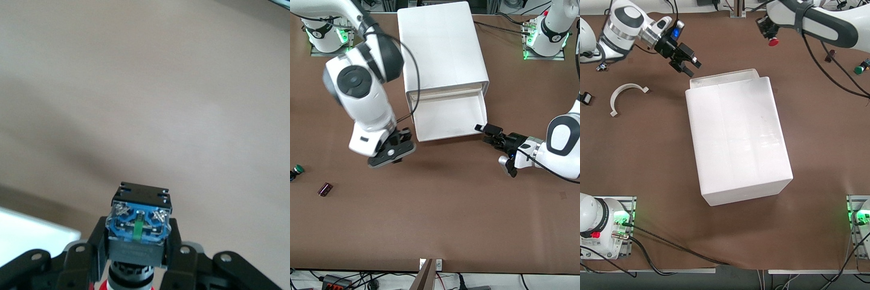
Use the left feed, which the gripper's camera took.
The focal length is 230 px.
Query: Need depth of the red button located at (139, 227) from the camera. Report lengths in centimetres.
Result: About 13.6 centimetres from the camera.
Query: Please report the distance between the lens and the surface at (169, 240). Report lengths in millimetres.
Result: The camera is 128 millimetres from the surface at (169, 240).
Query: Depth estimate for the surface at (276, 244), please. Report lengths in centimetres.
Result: That's 40.1 centimetres.
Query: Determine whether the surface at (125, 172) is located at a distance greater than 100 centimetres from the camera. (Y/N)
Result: N
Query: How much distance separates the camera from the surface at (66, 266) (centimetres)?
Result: That's 10.5 centimetres.
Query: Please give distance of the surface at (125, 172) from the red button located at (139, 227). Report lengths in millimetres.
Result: It comes to 283 millimetres.
